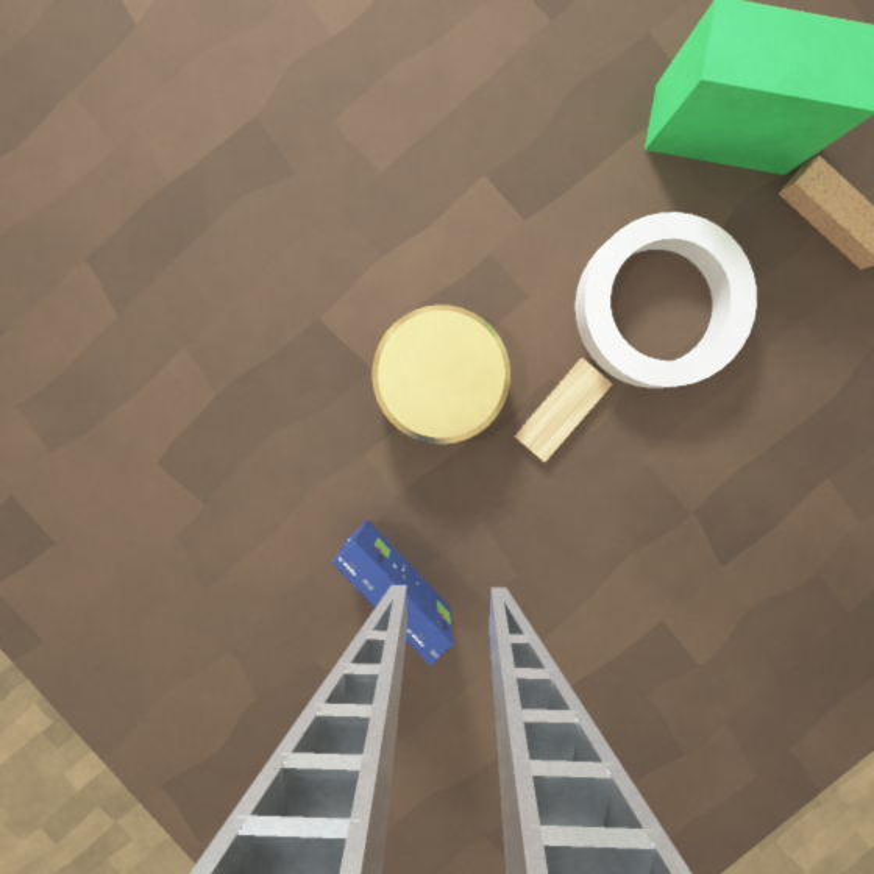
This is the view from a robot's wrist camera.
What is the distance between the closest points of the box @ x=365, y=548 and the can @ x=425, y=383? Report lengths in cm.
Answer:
approximately 6.5cm
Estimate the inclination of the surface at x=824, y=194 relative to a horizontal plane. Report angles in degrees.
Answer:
approximately 1 degree
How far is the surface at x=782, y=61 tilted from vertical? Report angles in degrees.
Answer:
approximately 90 degrees
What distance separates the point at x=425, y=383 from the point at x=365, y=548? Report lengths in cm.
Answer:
approximately 10.4cm
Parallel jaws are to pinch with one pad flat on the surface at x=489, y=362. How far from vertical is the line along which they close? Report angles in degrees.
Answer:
approximately 0 degrees
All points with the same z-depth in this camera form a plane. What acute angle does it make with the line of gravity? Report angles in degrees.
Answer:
approximately 87 degrees
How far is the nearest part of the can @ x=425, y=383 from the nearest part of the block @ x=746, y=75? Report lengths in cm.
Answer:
approximately 15.8cm
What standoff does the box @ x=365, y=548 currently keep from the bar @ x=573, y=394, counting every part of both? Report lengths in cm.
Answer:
approximately 11.0cm
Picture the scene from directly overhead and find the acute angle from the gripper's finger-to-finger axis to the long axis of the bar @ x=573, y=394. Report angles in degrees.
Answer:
approximately 50 degrees
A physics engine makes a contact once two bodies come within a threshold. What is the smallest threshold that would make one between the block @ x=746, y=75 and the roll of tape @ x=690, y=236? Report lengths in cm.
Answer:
approximately 4.6cm
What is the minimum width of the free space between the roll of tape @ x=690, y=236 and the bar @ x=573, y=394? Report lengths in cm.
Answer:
approximately 0.5cm
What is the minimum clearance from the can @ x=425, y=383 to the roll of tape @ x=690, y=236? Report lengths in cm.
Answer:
approximately 5.4cm
